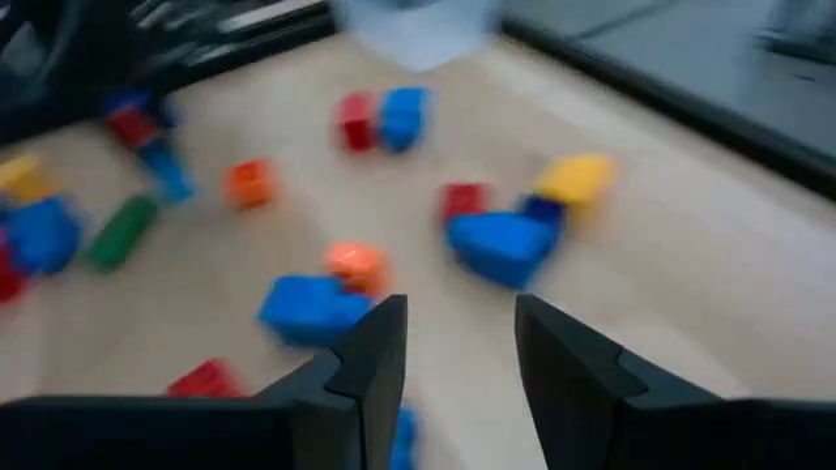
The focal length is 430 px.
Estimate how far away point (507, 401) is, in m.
0.22
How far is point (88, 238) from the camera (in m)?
0.35
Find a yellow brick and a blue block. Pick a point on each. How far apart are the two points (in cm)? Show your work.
Yellow brick: at (576, 178), depth ≈ 28.3 cm
Blue block: at (308, 312), depth ≈ 23.7 cm
Difference in the image plane ≈ 18.6 cm
Depth difference = 28.3 - 23.7 = 4.6 cm
Distance = sqrt(difference in the image plane^2 + depth difference^2) = sqrt(18.6^2 + 4.6^2) = 19.2 cm
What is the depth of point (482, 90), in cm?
42.9
